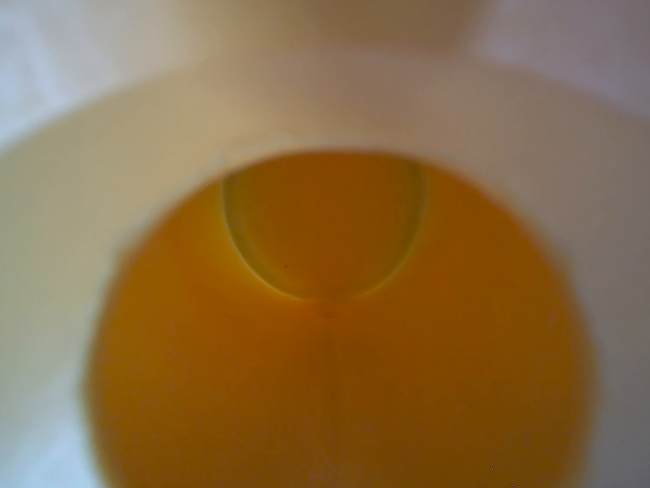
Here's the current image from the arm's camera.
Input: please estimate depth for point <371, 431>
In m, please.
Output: 0.070 meters
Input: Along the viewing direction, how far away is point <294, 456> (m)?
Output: 0.065 meters
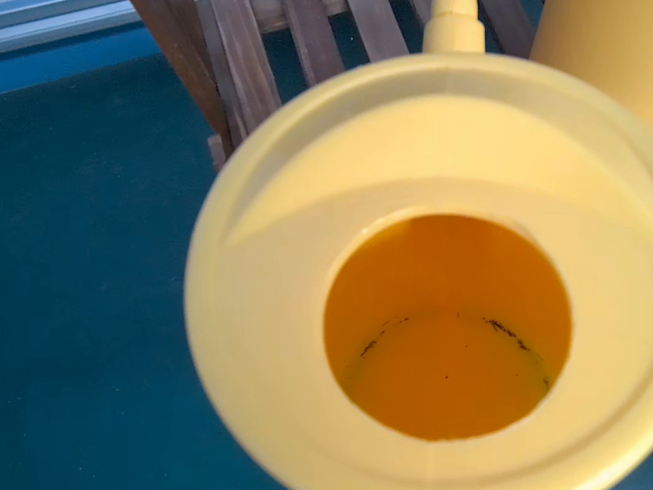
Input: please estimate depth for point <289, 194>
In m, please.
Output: 0.076 meters
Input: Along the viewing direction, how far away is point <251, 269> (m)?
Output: 0.073 meters
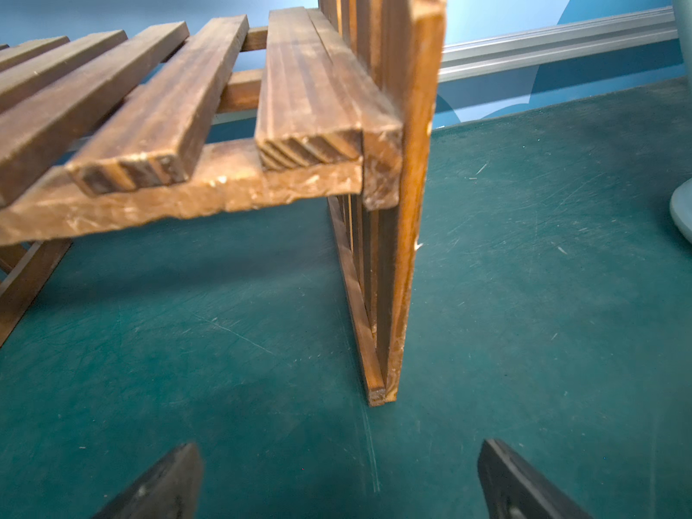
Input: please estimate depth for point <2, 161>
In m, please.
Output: 0.064 meters
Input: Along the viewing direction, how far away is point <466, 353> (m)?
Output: 0.181 meters
